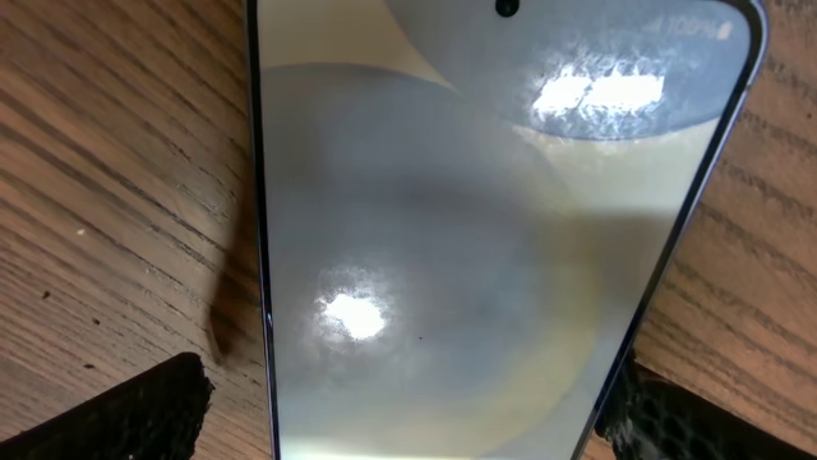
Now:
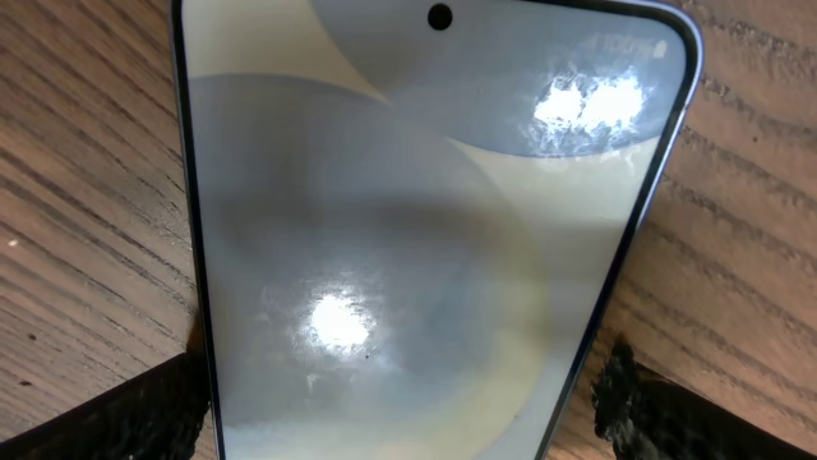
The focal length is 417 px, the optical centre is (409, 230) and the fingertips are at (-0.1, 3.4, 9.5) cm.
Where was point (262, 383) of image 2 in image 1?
[312, 365]
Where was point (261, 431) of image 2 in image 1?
[307, 409]
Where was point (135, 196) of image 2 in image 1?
[196, 185]
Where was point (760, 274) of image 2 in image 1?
[809, 252]
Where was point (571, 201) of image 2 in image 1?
[622, 182]
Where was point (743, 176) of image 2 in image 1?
[795, 154]
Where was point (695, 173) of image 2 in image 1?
[745, 151]
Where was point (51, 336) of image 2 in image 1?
[114, 321]
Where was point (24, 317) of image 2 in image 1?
[89, 303]
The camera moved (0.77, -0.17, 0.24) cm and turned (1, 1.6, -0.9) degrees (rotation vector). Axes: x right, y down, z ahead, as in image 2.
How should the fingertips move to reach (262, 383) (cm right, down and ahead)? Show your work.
In image 1: (312, 365)
Lens distortion: small
Corrected for the turn = (312, 365) rotated by (-1, -1.6, 0.9) degrees = (297, 372)
Shift in x = 297 - 262 = 35 px
Pixels from centre = 297 - 409 = -112 px
Depth = (focal length * move right - pixels from centre * move ahead) / shift = (417 * 0.77 - (-112) * 0.24) / 35 = (321.09 - (-26.88)) / 35 = 347.97 / 35 = 9.9 cm
Right of the camera = (x - centre x) * depth / focal length = (262 - 409) * 9.9 / 417 = -3.5 cm
Down from the camera = (y - centre y) * depth / focal length = (383 - 230) * 9.9 / 417 = 3.6 cm
From the fingertips = (right, down, depth) - fingertips = (-3.5, 3.6, 9.9) - (-0.1, 3.4, 9.5) = (-3.4, 0.2, 0.4) cm
Between the fingers? maybe
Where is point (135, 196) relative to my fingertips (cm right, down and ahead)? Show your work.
In image 1: (196, 185)
Lens distortion: small
Corrected for the turn = (196, 185) rotated by (-1, -1.6, 0.9) degrees = (182, 188)
Shift in x = 182 - 135 = 47 px
Pixels from centre = 182 - 409 = -227 px
Depth = (focal length * move right - pixels from centre * move ahead) / shift = (417 * 0.77 - (-227) * 0.24) / 47 = (321.09 - (-54.48)) / 47 = 375.57 / 47 = 8.0 cm
Right of the camera = (x - centre x) * depth / focal length = (135 - 409) * 8.0 / 417 = -5.3 cm
Down from the camera = (y - centre y) * depth / focal length = (196 - 230) * 8.0 / 417 = -0.7 cm
From the fingertips = (right, down, depth) - fingertips = (-5.3, -0.7, 8.0) - (-0.1, 3.4, 9.5) = (-5.2, -4.1, -1.5) cm
Between the fingers? no
